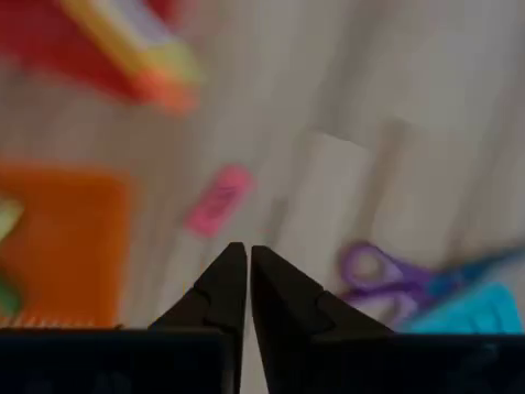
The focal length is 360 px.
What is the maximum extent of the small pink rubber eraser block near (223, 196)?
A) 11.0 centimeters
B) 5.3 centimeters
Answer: B
